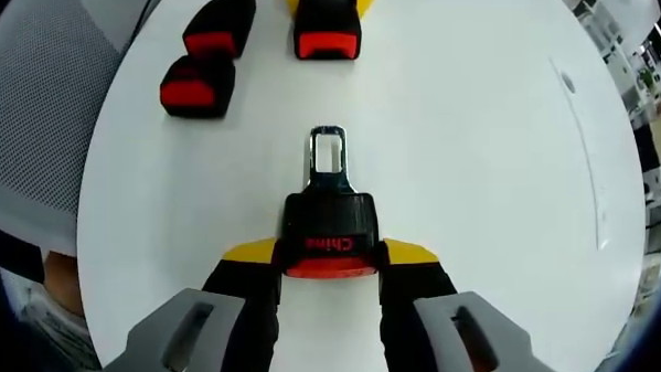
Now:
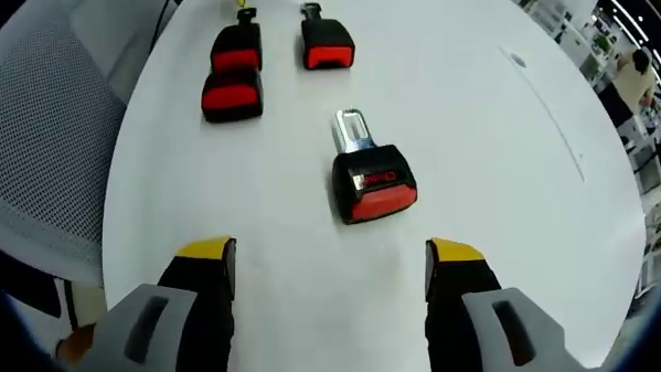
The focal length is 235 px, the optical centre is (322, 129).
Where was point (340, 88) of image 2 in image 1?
[335, 86]
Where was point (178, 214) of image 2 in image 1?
[133, 211]
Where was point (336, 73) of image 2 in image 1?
[335, 65]
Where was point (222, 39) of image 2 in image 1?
[202, 15]
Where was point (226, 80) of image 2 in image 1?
[189, 71]
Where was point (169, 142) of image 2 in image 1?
[136, 132]
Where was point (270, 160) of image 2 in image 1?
[223, 175]
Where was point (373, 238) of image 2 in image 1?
[316, 294]
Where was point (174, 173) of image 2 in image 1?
[135, 168]
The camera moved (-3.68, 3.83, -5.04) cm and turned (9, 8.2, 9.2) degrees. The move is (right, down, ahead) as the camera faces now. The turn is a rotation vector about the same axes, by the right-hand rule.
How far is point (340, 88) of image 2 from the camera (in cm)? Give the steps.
Same point in image 1: (335, 86)
Lens distortion: small
Corrected for the turn = (335, 86) rotated by (-9, -8.2, -9.2) degrees = (297, 124)
Shift in x = 297 - 340 = -43 px
Pixels from centre = 297 - 322 = -25 px
Depth = (focal length * move right - pixels from centre * move ahead) / shift = (235 * (-3.68) - (-25) * (-5.04)) / (-43) = (-864.8 - 126) / (-43) = -990.8 / (-43) = 23.0 cm
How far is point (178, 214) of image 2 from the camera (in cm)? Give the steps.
Same point in image 1: (133, 211)
Lens distortion: too large to triangulate
Depth by eye ≈ 14.1 cm
